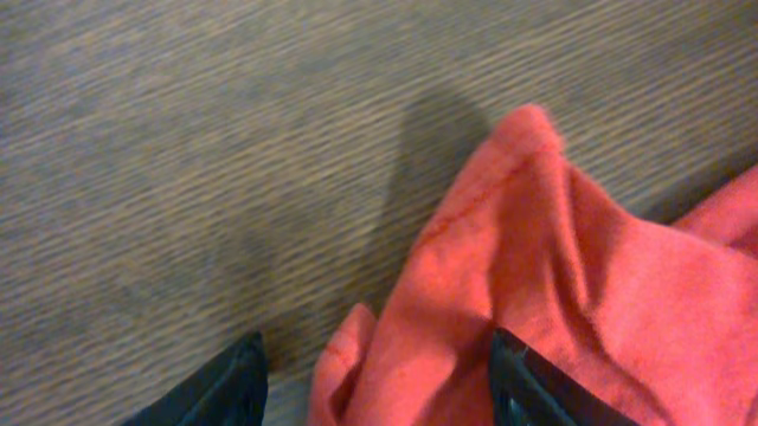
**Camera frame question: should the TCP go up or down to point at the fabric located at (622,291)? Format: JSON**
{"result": "up"}

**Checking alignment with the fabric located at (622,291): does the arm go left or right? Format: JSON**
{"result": "right"}

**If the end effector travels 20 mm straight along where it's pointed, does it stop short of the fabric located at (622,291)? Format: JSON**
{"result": false}

